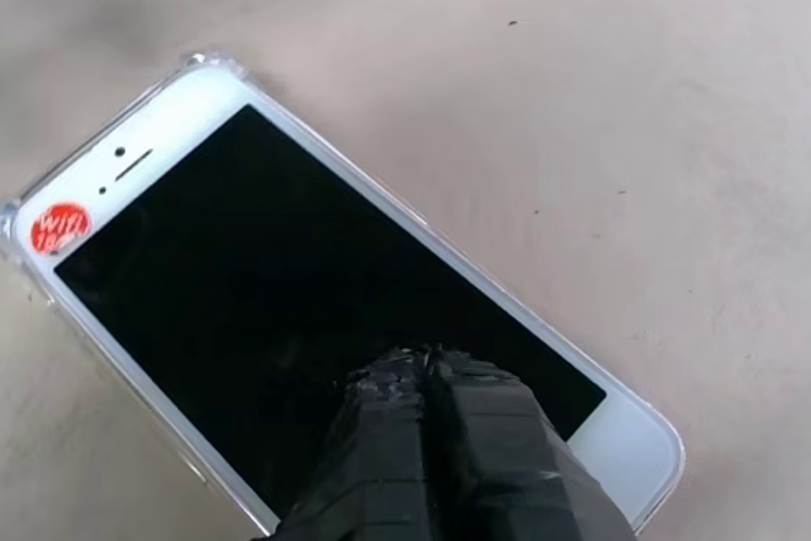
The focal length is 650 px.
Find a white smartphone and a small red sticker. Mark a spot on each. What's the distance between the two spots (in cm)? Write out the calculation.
White smartphone: at (328, 338), depth ≈ 11.2 cm
Small red sticker: at (61, 226), depth ≈ 12.1 cm
Difference in the image plane ≈ 5.5 cm
Depth difference = 12.1 − 11.2 = 0.9 cm
Distance = √(difference in the image plane² + depth difference²) = √(5.5² + 0.9²) = 5.6 cm
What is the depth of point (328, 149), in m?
0.124
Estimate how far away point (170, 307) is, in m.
0.115
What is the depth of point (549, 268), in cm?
11.3
